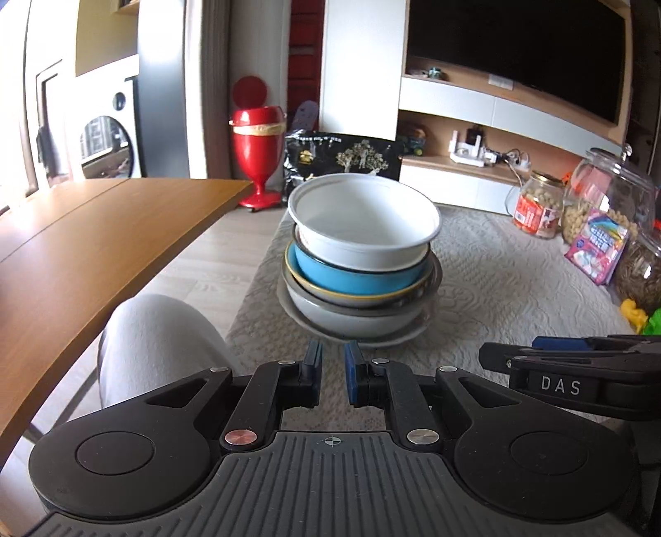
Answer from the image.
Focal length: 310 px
Question: Which one is closer up, the spot at 383,55 or the spot at 343,159? Use a full sentence.
Answer: Of the spot at 383,55 and the spot at 343,159, the shallower in depth is the spot at 343,159.

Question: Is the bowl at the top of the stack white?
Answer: Yes, it's white.

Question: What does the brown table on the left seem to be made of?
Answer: It seems to be made of wood.

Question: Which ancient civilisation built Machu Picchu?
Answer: The Inca

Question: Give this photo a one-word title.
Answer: Bowls

